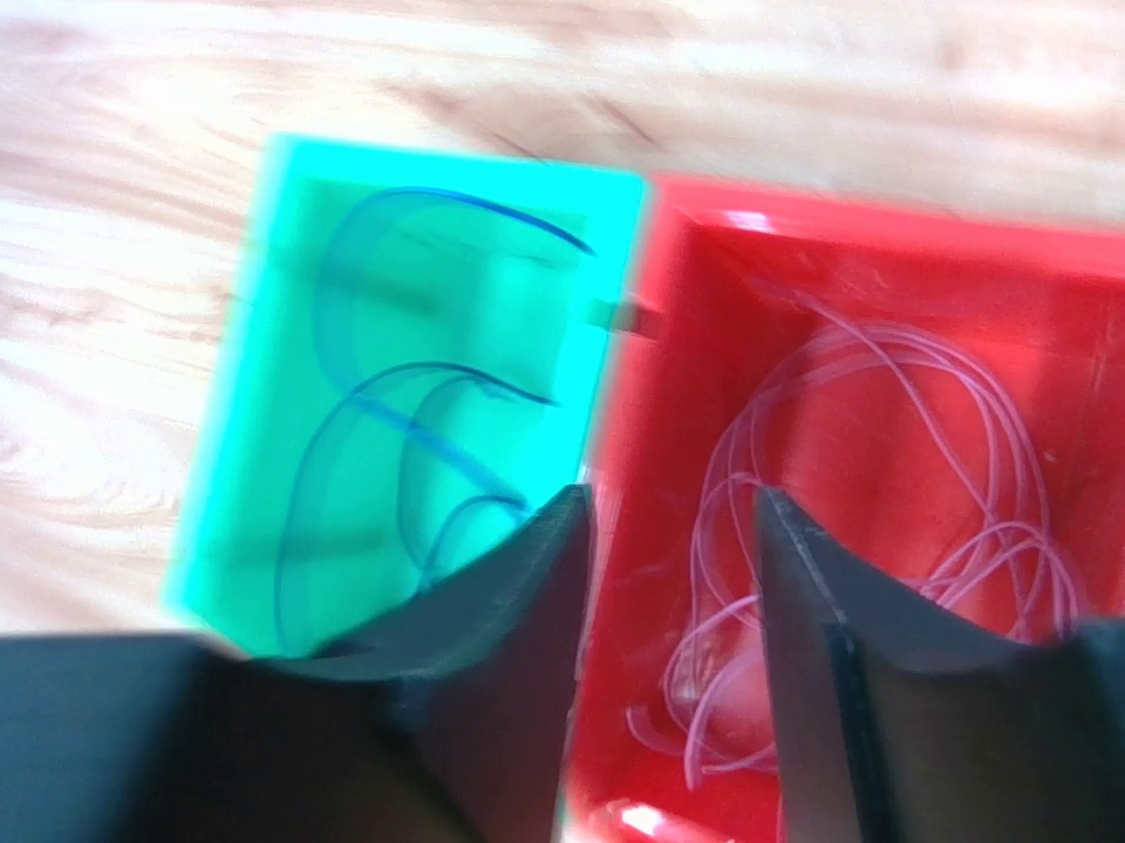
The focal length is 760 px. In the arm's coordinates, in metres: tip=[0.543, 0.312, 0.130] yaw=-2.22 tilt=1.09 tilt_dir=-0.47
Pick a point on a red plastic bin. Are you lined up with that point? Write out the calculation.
Red plastic bin: pixel (1089, 314)
Going straight down, the gripper lands at: (775, 522)
Offset right in the image ≈ 0.084 m
Offset up in the image ≈ 0.043 m
Image right, in the arm's axes = (cos(yaw), sin(yaw)) = (cos(-2.22), sin(-2.22)) = (-0.605, -0.797)
Image up, in the arm's axes = (-sin(yaw), cos(yaw)) = (0.797, -0.605)
Move = offset right × image right + offset up × image up = 0.084 × (-0.605, -0.797) + 0.043 × (0.797, -0.605) = (-0.017, -0.093) m
Goal = tip + move = (0.543, 0.312) + (-0.017, -0.093) = (0.526, 0.219) m
Length of the move = √((-0.017)² + (-0.093)²) = 0.095 m
Lined up (within 0.02 m)? 0.095 ≥ 0.02, so no
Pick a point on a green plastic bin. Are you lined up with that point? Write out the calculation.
Green plastic bin: pixel (433, 276)
Going straight down, the gripper lands at: (775, 522)
Offset right in the image ≈ -0.118 m
Offset up in the image ≈ 0.090 m
Image right, in the arm's axes = (cos(yaw), sin(yaw)) = (cos(-2.22), sin(-2.22)) = (-0.605, -0.797)
Image up, in the arm's axes = (-sin(yaw), cos(yaw)) = (0.797, -0.605)
Move = offset right × image right + offset up × image up = -0.118 × (-0.605, -0.797) + 0.090 × (0.797, -0.605) = (0.143, 0.040) m
Goal = tip + move = (0.543, 0.312) + (0.143, 0.040) = (0.686, 0.352) m
Length of the move = √(0.143² + 0.040²) = 0.148 m
Lined up (within 0.02 m)? 0.148 ≥ 0.02, so no
